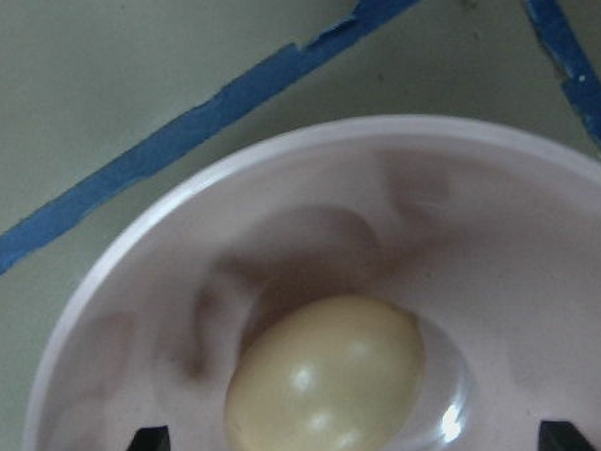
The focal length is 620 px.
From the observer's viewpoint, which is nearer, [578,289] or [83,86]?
[578,289]

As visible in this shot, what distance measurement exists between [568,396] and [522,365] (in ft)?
0.047

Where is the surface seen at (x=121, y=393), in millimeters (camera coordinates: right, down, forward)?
(-43, 40, 149)

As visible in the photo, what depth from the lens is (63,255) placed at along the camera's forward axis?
18.8 cm

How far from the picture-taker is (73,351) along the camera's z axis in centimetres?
12.4

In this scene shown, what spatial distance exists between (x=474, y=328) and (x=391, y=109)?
0.068 m

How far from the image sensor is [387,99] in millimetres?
179

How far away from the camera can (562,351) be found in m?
0.167

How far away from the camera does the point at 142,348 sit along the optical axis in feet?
0.504

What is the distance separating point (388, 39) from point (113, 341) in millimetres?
109

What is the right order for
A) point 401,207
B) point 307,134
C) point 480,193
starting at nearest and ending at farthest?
point 307,134
point 480,193
point 401,207

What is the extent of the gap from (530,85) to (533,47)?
0.41 inches

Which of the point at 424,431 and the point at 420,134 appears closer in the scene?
the point at 420,134

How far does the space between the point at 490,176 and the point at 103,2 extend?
0.118 metres

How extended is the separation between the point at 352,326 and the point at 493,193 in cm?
4.8

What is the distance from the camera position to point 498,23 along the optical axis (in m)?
0.174

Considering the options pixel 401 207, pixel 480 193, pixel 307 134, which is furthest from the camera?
pixel 401 207

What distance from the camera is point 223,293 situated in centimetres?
17.5

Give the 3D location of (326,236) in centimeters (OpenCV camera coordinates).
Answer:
(0.7, 0.3, 17.4)

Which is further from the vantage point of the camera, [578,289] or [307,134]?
[578,289]

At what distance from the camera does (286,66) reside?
178 millimetres

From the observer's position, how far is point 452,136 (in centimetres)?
11.2

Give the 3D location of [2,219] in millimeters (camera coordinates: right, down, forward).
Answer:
(-90, -2, 187)
